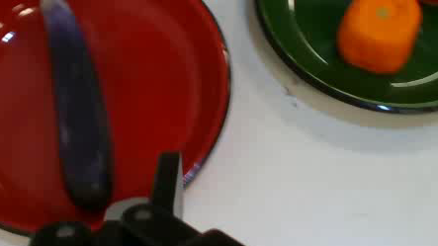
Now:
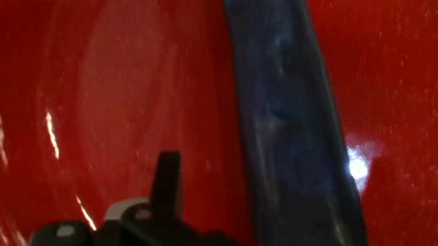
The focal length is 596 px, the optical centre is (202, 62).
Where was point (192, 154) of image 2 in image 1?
[40, 129]
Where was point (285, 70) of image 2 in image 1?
[75, 78]
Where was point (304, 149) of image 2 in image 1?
[81, 110]
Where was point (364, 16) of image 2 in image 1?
[125, 58]
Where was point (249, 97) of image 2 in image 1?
[59, 92]
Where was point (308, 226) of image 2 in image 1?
[82, 141]
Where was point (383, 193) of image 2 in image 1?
[131, 136]
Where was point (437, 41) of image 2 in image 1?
[159, 66]
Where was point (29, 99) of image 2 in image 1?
out of view
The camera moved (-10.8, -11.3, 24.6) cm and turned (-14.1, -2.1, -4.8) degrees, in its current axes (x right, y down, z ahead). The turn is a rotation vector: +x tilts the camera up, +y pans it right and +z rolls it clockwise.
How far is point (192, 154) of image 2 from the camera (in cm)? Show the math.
Match in image 1: (40, 129)
Lens distortion: small
With the camera's turn undone = (40, 129) rotated by (14.1, 2.1, 4.8) degrees = (64, -31)
Shift in y = -31 − 154 = -185 px
Pixels from centre = -31 − 62 = -93 px
Depth = (focal length × move down − pixels from centre × move ahead) / shift = (596 × (-11.3) − (-93) × 24.6) / (-185) = (-6734.8 − (-2287.8)) / (-185) = -4447 / (-185) = 24.0 cm
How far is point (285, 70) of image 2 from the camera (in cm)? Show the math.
Match in image 1: (75, 78)
Lens distortion: small
With the camera's turn undone = (75, 78) rotated by (14.1, 2.1, 4.8) degrees = (100, -80)
Shift in x = 100 − 285 = -185 px
Pixels from centre = 100 − 202 = -102 px
Depth = (focal length × move right − pixels from centre × move ahead) / shift = (596 × (-10.8) − (-102) × 24.6) / (-185) = (-6436.8 − (-2509.2)) / (-185) = -3927.6 / (-185) = 21.2 cm
